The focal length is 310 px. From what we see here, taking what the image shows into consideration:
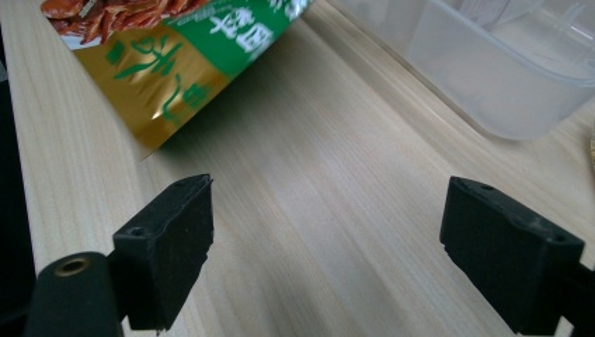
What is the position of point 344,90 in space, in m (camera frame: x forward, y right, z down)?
(0.190, 0.029, -0.048)

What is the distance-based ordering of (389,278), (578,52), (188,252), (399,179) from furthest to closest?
1. (578,52)
2. (399,179)
3. (389,278)
4. (188,252)

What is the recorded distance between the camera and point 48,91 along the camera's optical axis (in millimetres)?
190

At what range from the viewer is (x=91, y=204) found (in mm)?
149

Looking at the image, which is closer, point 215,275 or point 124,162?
point 215,275

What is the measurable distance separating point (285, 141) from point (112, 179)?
0.092 metres

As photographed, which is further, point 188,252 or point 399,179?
point 399,179

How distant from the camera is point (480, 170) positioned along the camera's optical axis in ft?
0.523

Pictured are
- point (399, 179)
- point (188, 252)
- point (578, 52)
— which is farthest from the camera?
point (578, 52)

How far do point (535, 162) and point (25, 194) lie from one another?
0.867 feet

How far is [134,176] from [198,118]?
48 mm

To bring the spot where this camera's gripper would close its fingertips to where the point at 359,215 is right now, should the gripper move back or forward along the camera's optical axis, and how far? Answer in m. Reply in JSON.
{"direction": "forward", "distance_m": 0.033}

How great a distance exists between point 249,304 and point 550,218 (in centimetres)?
14.6

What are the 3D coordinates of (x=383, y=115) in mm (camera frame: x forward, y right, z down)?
(179, 51, -31)

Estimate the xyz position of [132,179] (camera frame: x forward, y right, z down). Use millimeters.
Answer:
(156, -85, 5)

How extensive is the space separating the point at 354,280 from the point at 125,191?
0.389ft

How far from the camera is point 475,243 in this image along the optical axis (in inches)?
3.22

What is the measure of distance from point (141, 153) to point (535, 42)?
27.1 cm

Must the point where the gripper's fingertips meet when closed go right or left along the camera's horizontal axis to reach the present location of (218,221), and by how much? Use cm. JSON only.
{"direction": "left", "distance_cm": 4.6}

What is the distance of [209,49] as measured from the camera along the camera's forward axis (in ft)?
0.582

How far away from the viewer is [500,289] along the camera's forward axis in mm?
74

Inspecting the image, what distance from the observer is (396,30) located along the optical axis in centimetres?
18.9

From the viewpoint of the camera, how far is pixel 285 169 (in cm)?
16.0

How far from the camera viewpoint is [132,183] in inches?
6.11

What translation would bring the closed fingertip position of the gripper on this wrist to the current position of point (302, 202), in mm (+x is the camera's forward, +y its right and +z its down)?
(37, -6, 10)

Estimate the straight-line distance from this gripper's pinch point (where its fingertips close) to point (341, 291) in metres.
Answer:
0.048
